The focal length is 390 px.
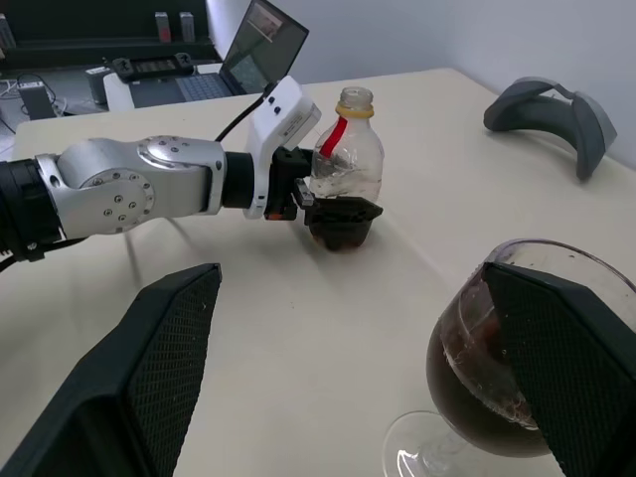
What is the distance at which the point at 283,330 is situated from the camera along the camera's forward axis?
1.060ft

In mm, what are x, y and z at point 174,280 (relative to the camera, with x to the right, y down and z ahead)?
(-30, 9, 84)

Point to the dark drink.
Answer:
(468, 393)

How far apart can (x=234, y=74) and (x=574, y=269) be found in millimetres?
972

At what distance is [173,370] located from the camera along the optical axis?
0.07m

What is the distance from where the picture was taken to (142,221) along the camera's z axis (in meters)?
0.29

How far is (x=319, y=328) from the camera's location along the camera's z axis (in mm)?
327

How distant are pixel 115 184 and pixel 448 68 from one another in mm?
743

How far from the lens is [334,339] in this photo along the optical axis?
1.053ft

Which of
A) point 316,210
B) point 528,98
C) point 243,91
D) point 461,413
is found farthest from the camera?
point 243,91

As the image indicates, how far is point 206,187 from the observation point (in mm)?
311

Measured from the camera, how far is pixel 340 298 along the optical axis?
0.35 metres

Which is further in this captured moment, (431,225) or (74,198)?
(431,225)

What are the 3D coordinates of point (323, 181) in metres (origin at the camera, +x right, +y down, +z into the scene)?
(0.009, -0.049, 0.341)

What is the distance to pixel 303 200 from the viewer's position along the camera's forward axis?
0.33 m

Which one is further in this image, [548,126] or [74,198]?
[548,126]

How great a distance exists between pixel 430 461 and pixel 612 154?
552 mm

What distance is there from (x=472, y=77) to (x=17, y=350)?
81.2cm
